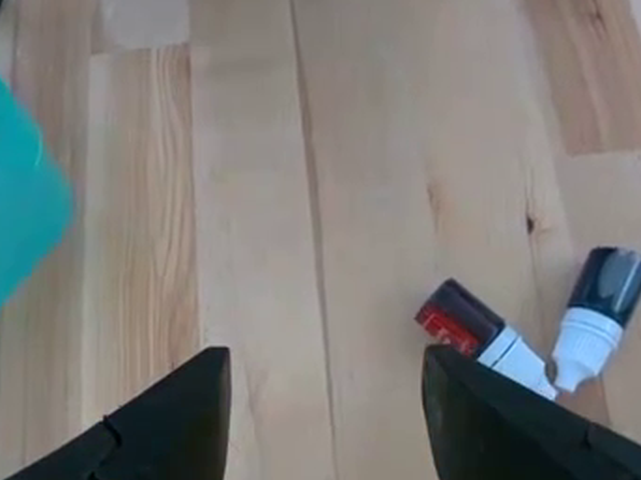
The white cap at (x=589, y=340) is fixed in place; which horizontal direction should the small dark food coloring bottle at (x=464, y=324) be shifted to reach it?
right
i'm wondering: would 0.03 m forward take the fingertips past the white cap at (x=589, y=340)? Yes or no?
No.
